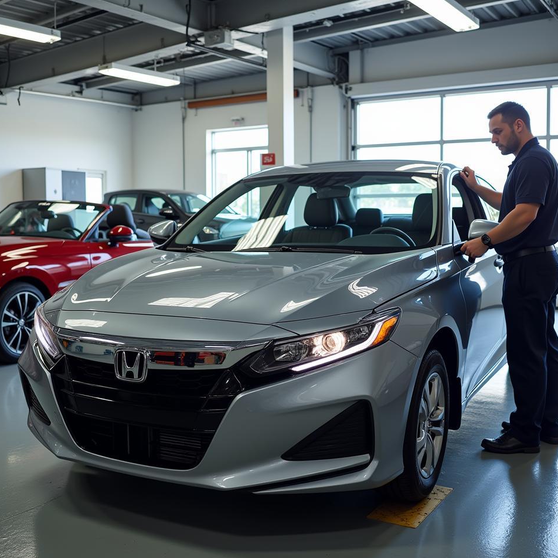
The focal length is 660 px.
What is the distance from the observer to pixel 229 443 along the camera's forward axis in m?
2.03

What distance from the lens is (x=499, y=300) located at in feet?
11.9

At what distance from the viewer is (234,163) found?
14.8 m

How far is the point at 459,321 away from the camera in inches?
110

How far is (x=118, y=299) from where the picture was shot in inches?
93.2

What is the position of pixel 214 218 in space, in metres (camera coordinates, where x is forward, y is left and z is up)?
(3.47, 0.34, 0.32)

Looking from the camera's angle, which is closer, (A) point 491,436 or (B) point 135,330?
(B) point 135,330

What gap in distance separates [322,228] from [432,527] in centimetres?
141

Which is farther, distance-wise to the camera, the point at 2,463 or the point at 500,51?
the point at 500,51

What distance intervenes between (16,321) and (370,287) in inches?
146

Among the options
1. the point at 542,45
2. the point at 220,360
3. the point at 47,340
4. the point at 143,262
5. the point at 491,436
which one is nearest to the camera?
the point at 220,360

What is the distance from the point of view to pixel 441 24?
34.6 feet

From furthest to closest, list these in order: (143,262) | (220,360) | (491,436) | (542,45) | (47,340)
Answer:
(542,45) → (491,436) → (143,262) → (47,340) → (220,360)

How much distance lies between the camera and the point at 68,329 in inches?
89.7

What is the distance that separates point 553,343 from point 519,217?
0.75 m

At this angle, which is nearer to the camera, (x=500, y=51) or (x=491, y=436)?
(x=491, y=436)

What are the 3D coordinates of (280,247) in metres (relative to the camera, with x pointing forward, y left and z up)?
(2.98, -0.01, 0.14)

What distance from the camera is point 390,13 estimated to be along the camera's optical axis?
9272 mm

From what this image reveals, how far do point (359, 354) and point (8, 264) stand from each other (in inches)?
149

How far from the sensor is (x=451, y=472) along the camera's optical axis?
9.48ft

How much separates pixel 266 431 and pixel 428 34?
33.3 feet

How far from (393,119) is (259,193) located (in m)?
8.48

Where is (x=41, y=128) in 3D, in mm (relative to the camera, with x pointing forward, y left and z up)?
(14281, 5110, 3245)
